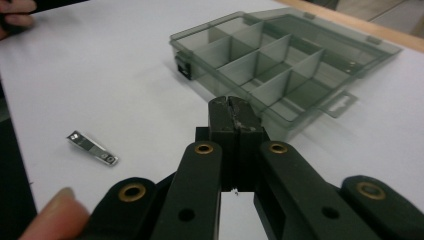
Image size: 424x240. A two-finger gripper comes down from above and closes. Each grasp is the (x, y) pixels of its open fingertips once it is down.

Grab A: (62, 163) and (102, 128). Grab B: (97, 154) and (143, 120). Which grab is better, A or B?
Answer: A

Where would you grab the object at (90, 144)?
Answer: [[78, 163], [105, 137]]

